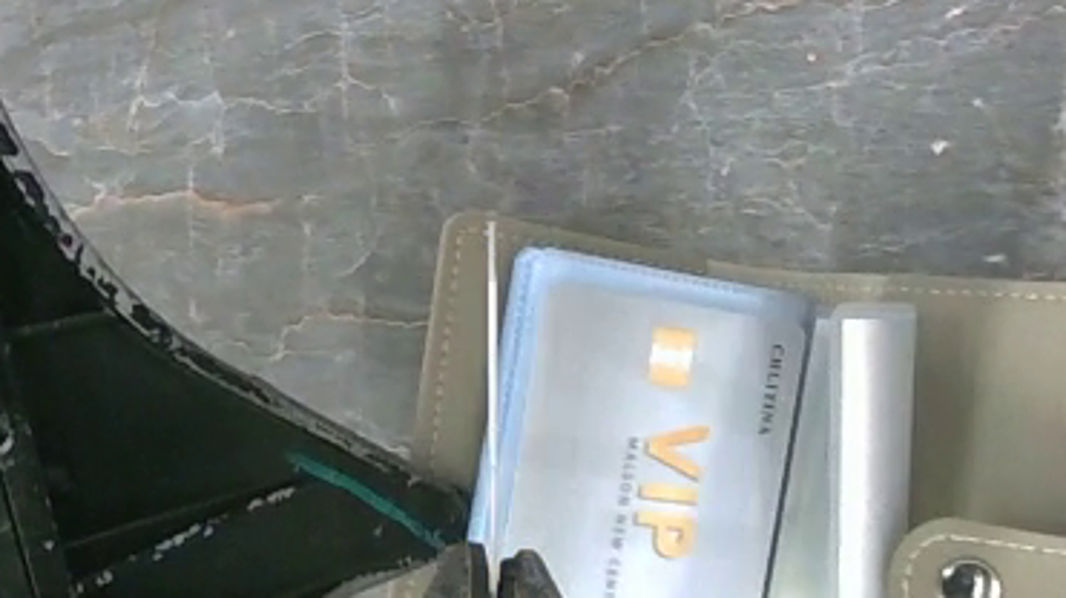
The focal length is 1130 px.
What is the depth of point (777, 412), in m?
0.223
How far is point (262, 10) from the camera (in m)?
0.309
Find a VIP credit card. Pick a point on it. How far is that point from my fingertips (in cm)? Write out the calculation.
Where the fingertips would meet: at (493, 580), depth: about 14.9 cm
VIP credit card: at (650, 383), depth: about 21.9 cm
Forward = object depth - fingertip depth = 21.9 - 14.9 = 7.0 cm
Right of the fingertips: about 3.0 cm
Down from the fingertips: about -3.0 cm
Total distance = sqrt(forward^2 + right^2 + down^2) = sqrt(7.0^2 + 3.0^2 + (-3.0)^2) = 8.2 cm
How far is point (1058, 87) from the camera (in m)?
0.220
